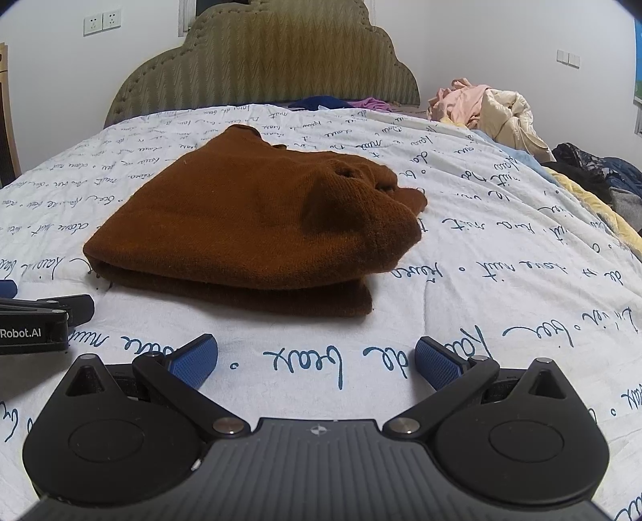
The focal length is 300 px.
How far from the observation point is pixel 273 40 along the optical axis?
1194mm

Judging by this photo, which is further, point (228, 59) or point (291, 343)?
point (228, 59)

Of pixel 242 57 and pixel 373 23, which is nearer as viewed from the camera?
pixel 242 57

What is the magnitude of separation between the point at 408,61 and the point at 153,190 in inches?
95.25

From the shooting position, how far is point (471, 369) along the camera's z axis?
78 mm

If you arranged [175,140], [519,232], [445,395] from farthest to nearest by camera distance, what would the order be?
[175,140] > [519,232] > [445,395]

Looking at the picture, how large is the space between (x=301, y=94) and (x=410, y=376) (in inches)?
66.90

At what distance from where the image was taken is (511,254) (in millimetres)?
213

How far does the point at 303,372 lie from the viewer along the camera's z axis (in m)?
0.132

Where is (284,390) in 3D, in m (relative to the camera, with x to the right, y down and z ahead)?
(-0.015, 0.054, 0.124)

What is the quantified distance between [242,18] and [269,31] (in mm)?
168

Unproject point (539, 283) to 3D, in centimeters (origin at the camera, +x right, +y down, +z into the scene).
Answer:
(16.6, 1.2, 18.0)

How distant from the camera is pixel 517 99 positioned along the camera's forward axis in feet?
2.340

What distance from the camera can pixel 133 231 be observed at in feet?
0.544

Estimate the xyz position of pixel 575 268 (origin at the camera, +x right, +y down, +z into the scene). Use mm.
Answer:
(235, 1, 198)

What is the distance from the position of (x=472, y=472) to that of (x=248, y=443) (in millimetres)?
43

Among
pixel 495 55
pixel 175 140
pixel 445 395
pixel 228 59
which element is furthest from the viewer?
pixel 495 55

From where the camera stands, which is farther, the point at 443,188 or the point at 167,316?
the point at 443,188

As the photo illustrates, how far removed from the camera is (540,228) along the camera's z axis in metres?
0.249

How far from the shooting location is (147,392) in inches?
2.84

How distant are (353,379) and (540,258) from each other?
0.202 m

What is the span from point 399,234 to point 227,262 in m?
0.086

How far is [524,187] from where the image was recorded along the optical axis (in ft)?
1.014
